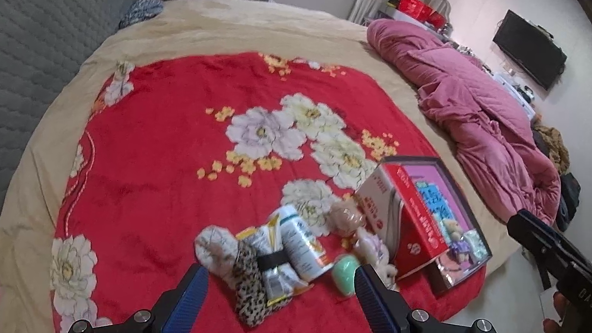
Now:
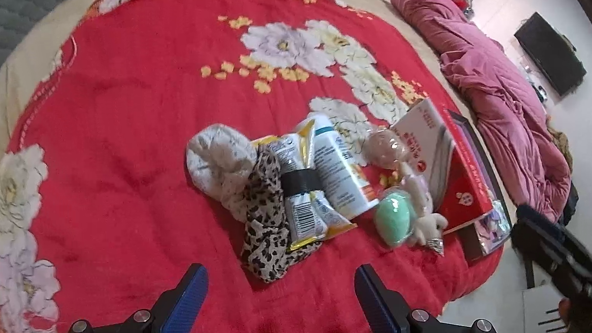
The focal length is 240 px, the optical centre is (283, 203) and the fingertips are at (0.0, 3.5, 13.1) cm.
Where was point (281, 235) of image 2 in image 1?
[258, 297]
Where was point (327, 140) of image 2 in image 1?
[291, 225]
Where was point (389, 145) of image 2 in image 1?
[345, 217]
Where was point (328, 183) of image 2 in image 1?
[293, 257]
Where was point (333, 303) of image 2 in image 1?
out of view
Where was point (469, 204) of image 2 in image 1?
[417, 252]
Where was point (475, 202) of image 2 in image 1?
[423, 250]
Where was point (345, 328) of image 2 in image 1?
out of view
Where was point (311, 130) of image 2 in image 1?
[277, 222]
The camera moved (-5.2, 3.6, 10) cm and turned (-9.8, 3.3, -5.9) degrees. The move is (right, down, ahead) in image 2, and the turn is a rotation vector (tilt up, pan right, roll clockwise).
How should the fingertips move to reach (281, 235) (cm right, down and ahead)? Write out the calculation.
Match in image 1: (258, 297)
Lens distortion: small
Corrected for the turn = (258, 297) rotated by (9.8, -3.3, 5.9) degrees = (238, 249)
Shift in x = 238 - 281 = -43 px
Pixels from centre = 238 - 283 = -45 px
Depth = (focal length × move right - pixels from centre × move ahead) / shift = (240 × (-5.2) - (-45) × 10) / (-43) = (-1248 - (-450)) / (-43) = -798 / (-43) = 18.6 cm
Right of the camera = (x - centre x) × depth / focal length = (281 - 283) × 18.6 / 240 = -0.2 cm
Down from the camera = (y - centre y) × depth / focal length = (235 - 203) × 18.6 / 240 = 2.5 cm
Offset = (right, down, depth) - fingertips = (-0.2, 2.5, 18.6) - (0.0, 3.5, 13.1) = (-0.2, -1.0, 5.5) cm
Between the fingers? no
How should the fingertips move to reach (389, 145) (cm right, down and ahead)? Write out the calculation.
Match in image 1: (345, 217)
Lens distortion: too large to triangulate
Depth ≈ 25.7 cm
Right of the camera ≈ 12.5 cm
Down from the camera ≈ -6.9 cm
Offset = (right, down, depth) - fingertips = (12.5, -6.9, 25.7) - (0.0, 3.5, 13.1) = (12.5, -10.4, 12.6) cm
Between the fingers? no
